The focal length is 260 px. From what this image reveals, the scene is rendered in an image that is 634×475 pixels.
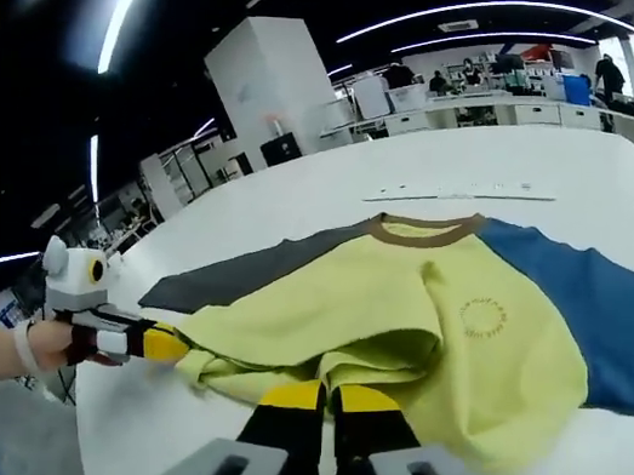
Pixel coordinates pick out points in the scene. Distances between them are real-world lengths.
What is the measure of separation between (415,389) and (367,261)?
5.88 inches

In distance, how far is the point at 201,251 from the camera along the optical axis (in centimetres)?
51.6

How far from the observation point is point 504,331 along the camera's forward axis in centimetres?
12.2

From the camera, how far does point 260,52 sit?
2219 mm

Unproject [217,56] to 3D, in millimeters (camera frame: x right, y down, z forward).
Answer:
(-1288, -2377, 2516)

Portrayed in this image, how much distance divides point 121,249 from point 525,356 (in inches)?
223.24

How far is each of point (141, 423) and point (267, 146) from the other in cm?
276.2

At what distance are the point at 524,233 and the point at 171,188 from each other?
641.8cm

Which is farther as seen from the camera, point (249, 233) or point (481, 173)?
point (249, 233)

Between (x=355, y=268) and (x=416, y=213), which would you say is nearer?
(x=355, y=268)

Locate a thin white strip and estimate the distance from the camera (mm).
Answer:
[457, 194], 310 mm

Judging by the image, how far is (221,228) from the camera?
2.001ft

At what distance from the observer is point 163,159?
16.812 ft

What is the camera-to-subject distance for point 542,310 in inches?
4.57

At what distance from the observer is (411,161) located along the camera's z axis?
508 mm

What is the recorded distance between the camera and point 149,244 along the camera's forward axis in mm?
967

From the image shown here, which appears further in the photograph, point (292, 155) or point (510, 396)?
point (292, 155)

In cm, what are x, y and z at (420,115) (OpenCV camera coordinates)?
(83.6, -103.0, 183.0)
